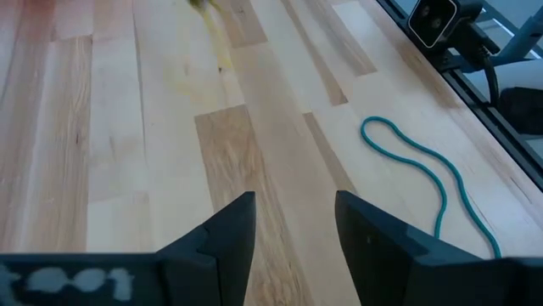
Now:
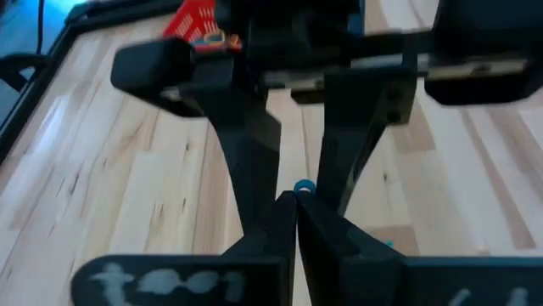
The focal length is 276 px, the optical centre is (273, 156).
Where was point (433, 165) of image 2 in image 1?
[264, 53]
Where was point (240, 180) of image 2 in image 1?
moved
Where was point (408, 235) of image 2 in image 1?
[242, 112]
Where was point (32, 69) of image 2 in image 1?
out of view
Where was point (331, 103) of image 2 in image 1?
moved
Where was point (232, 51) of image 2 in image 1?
out of view
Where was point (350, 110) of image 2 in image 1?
moved
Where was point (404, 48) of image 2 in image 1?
moved
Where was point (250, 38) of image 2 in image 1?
moved
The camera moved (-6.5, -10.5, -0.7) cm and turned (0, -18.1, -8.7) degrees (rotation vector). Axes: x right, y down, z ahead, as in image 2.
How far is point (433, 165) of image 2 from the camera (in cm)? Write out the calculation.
Same point in image 1: (264, 53)
Lens distortion: small
Corrected for the turn = (264, 53) rotated by (0, 18.1, 8.7) degrees = (370, 55)
Shift in y = 55 - 165 = -110 px
Pixels from centre = 55 - 156 = -101 px
Depth = (focal length · move down - pixels from centre · move ahead) / shift = (276 · (-10.5) - (-101) · (-0.7)) / (-110) = (-2898 - 70.7) / (-110) = -2968.7 / (-110) = 27.0 cm
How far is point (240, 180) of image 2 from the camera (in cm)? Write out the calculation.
Same point in image 1: it moved, so can't triangulate
Depth by eye ≈ 12.0 cm
